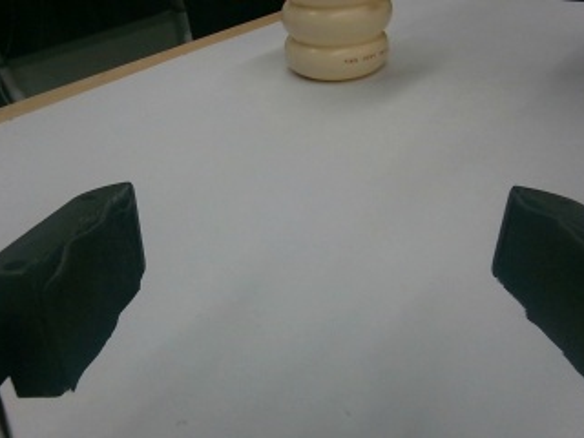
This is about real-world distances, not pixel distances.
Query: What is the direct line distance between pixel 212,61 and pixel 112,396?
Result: 15.6 in.
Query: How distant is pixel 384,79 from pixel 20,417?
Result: 14.5 in.
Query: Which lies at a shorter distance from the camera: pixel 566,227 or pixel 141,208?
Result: Pixel 566,227.
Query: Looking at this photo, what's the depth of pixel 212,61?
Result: 18.1 in.
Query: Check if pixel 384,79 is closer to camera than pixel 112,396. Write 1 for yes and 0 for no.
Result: 0
